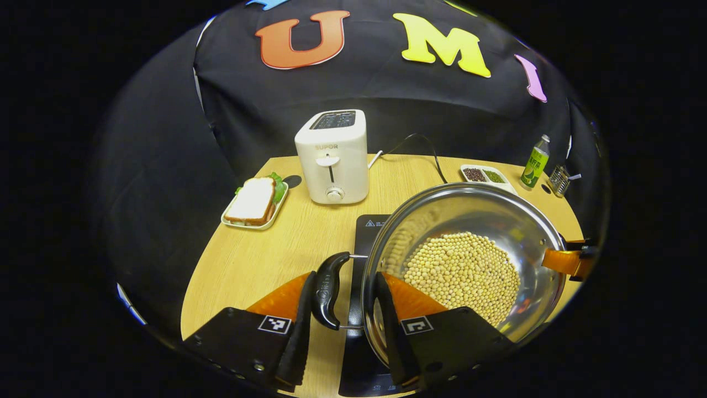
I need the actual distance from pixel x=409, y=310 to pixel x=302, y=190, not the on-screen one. They're about 35 centimetres apart.
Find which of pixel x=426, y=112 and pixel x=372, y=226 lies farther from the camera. It's pixel x=426, y=112.
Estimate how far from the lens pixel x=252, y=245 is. 27 centimetres, roughly.
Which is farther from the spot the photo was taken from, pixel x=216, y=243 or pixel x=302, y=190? pixel x=302, y=190
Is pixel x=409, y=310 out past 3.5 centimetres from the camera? Yes
